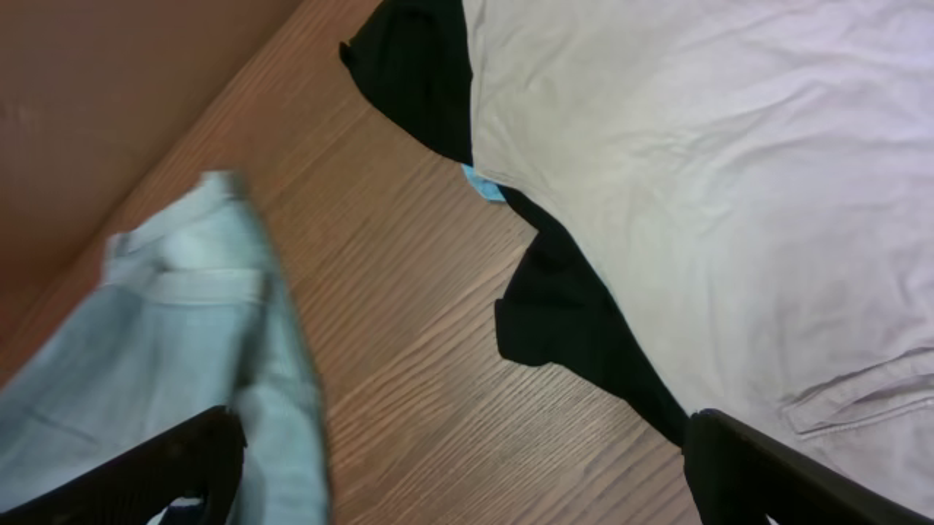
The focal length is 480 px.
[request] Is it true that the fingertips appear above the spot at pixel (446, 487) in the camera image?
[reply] Yes.
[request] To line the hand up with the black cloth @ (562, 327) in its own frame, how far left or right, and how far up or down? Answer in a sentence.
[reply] To center the black cloth @ (562, 327) on the tool axis, the gripper moves 0.071 m right and 0.117 m down.
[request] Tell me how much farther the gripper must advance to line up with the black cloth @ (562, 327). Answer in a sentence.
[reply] Along the tool axis, the black cloth @ (562, 327) sits beyond the tool tip by 0.223 m.
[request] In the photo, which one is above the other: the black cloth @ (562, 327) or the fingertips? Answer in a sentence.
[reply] In the photo, the black cloth @ (562, 327) is above the fingertips.
